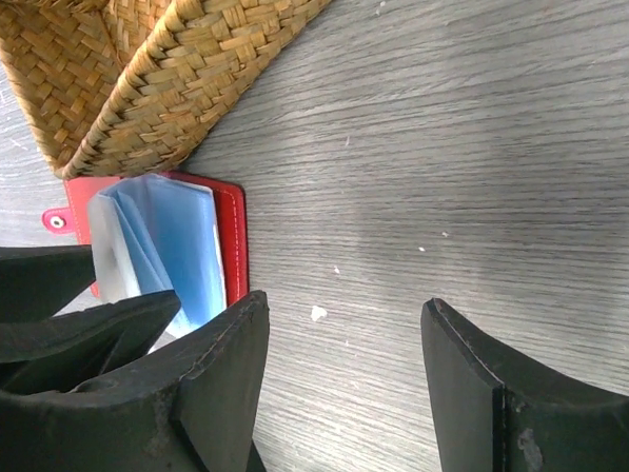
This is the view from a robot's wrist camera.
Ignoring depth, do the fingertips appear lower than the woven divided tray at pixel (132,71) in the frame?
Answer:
Yes.
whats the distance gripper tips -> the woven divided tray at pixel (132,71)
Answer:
It's 10.3 centimeters.
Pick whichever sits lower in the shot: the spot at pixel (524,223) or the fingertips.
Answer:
In the shot, the fingertips appear lower than the spot at pixel (524,223).
